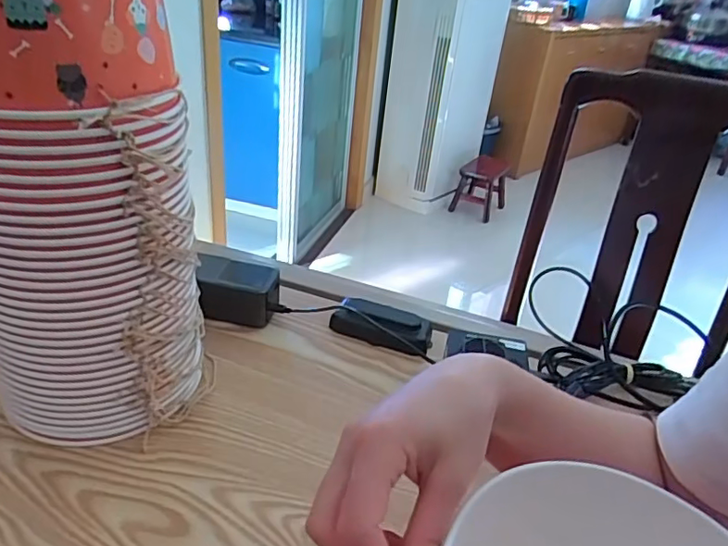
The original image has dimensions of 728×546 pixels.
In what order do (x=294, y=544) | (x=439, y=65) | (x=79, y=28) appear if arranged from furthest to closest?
(x=439, y=65) > (x=294, y=544) > (x=79, y=28)

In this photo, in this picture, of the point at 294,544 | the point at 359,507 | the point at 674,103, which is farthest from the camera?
the point at 674,103

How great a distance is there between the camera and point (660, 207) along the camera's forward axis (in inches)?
41.68

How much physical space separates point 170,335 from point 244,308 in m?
0.159

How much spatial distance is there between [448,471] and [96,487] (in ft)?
0.947

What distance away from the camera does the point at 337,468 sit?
274mm

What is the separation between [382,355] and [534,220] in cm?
64.4

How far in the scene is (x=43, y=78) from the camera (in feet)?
1.015

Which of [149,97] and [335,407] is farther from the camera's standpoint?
[335,407]

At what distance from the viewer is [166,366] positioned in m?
0.446

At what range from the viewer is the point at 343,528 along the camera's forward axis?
0.244 m

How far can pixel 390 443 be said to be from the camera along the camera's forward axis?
0.258 meters

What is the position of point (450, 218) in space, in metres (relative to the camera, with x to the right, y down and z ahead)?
(0.414, -0.259, 2.692)

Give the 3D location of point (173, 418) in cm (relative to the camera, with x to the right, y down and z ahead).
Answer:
(-16.2, 12.4, 47.8)

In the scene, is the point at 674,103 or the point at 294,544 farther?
the point at 674,103

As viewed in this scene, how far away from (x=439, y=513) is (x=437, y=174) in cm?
268.9

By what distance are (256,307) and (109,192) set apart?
0.256 meters

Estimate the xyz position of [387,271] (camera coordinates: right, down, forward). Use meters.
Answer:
(0.096, -0.006, 2.298)

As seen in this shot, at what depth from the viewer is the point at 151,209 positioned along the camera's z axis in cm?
37.5

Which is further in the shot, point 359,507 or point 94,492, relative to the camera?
point 94,492

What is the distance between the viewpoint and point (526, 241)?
1.107 m

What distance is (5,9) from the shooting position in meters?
0.293

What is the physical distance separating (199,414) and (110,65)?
0.291m
